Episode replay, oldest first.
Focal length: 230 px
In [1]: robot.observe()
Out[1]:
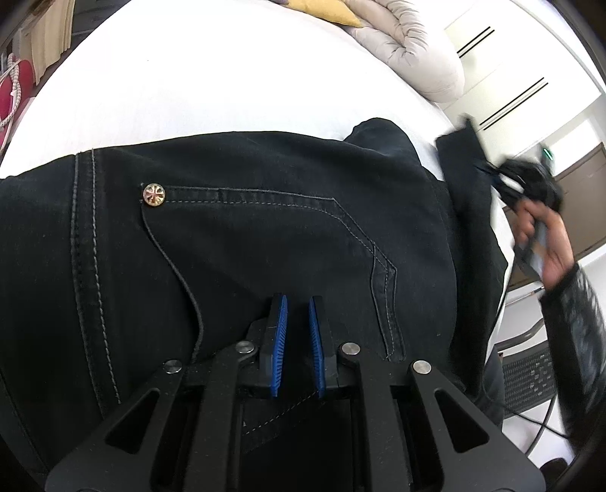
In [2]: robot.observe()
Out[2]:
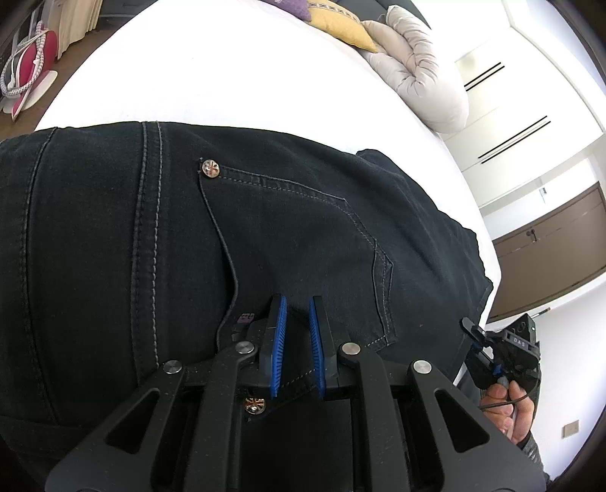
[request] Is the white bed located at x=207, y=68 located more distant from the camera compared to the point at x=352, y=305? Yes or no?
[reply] Yes
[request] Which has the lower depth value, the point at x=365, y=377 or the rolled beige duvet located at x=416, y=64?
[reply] The point at x=365, y=377
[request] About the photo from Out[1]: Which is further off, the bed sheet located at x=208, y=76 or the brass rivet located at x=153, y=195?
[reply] The bed sheet
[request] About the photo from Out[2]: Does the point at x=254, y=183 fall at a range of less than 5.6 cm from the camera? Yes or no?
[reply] No
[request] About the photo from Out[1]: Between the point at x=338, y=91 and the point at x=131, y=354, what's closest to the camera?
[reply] The point at x=131, y=354
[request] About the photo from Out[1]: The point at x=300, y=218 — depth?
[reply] 13.5 cm
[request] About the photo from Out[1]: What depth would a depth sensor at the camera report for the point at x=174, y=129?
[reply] 13.5 cm
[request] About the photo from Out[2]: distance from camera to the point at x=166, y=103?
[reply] 14.3 cm
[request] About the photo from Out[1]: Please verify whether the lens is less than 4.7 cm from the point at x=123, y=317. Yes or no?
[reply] No
